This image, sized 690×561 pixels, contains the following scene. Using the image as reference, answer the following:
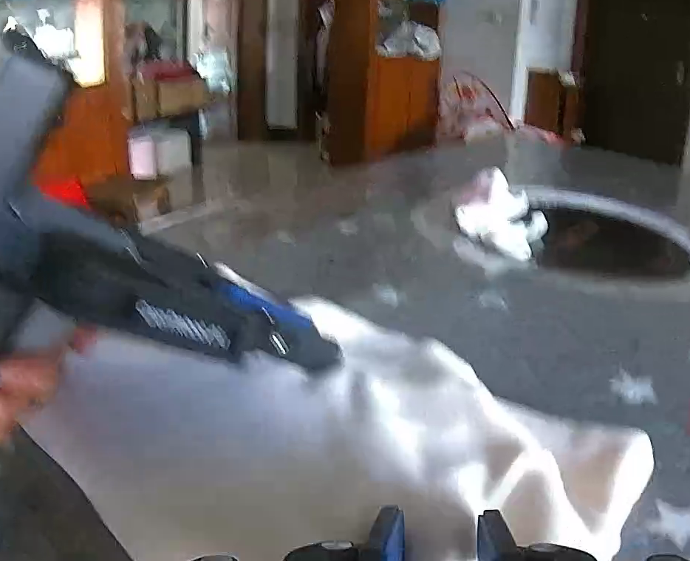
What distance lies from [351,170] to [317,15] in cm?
421.3

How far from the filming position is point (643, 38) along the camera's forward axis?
3.667m

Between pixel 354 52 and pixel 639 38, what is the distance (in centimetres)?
233.6

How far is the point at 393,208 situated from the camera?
555 mm

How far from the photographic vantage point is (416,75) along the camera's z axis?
3.626m

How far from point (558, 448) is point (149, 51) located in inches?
200.32

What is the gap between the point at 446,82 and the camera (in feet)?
12.436

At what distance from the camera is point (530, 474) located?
0.152 meters

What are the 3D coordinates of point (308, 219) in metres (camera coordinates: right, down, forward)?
(-0.036, -0.059, 0.524)

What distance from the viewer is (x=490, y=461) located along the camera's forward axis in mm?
160

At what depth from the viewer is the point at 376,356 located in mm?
253

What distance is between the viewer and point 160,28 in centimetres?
430.3

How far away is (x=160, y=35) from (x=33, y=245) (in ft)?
16.342

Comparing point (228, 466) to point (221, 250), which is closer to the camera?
point (228, 466)

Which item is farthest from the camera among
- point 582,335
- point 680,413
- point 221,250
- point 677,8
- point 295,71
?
point 295,71

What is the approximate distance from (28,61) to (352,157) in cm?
353.2

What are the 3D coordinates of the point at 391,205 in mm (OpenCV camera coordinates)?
(46, -77, 562)

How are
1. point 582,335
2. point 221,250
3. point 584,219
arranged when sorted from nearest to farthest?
point 582,335 < point 221,250 < point 584,219

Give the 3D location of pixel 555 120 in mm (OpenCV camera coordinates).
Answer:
(1505, -1258, 3792)

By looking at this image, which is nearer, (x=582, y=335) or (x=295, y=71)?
(x=582, y=335)

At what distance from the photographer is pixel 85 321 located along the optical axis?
161mm

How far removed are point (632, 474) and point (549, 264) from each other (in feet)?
0.867

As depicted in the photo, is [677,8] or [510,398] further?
[677,8]
